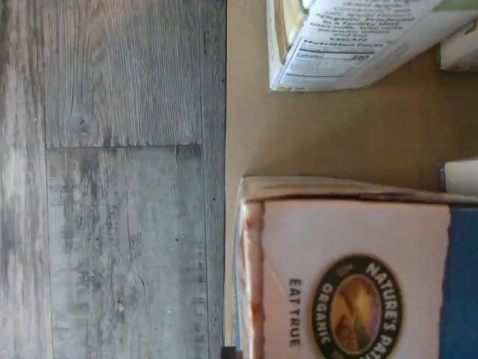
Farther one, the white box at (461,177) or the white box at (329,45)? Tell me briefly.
Farther: the white box at (461,177)
